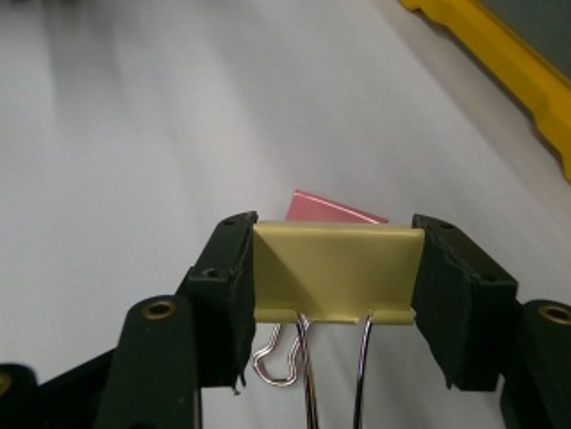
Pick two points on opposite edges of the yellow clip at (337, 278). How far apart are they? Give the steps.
True size ~ 2.1 cm
Opposite edges: (337, 320), (339, 223)
Size in the image = sqrt((339 - 337)**2 + (320 - 223)**2) = 97 px
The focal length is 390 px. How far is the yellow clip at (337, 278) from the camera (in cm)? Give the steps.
Distance = focal length * true size / size in the image = 390 * 2.1 / 97 = 8.4 cm
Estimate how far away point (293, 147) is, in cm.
20.5
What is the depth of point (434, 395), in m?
0.14
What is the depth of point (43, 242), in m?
0.19
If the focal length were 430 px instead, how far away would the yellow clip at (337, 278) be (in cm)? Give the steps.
Distance = focal length * true size / size in the image = 430 * 2.1 / 97 = 9.3 cm
